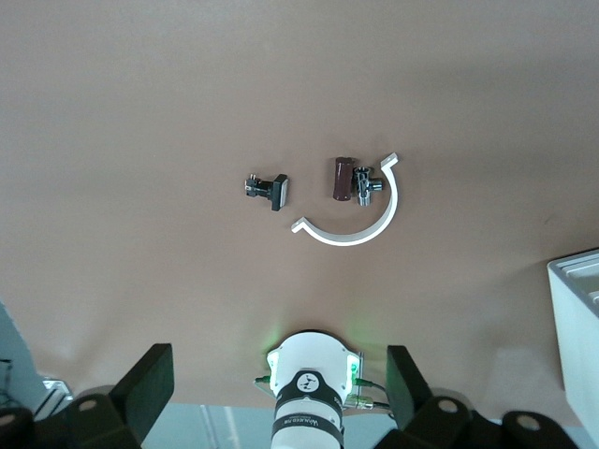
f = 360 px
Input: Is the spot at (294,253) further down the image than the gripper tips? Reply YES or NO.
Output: NO.
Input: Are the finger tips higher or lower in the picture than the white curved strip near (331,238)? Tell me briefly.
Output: In the picture, the finger tips appear lower than the white curved strip near (331,238).
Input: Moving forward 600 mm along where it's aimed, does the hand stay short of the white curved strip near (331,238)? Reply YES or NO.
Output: NO
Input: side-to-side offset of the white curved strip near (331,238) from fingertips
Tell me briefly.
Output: 58 mm to the right.
